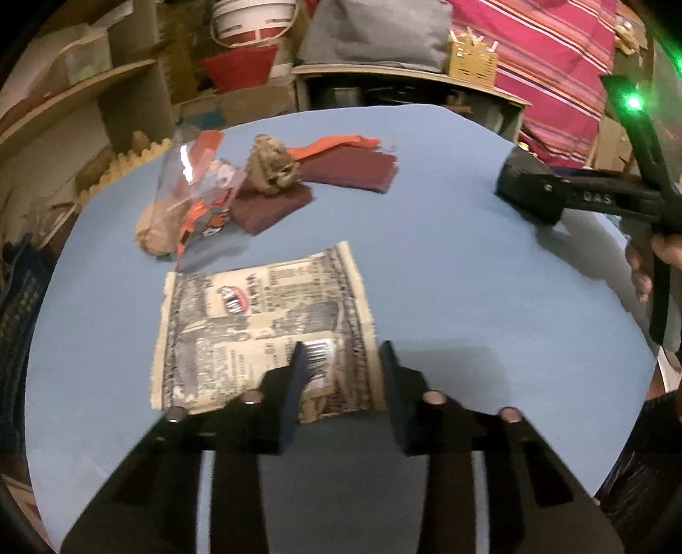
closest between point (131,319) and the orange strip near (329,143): point (131,319)
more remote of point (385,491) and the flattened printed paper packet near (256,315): flattened printed paper packet near (256,315)
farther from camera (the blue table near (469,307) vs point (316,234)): point (316,234)
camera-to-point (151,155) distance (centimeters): 48.0
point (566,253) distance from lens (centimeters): 17.2
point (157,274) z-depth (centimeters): 16.4
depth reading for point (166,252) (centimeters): 16.5
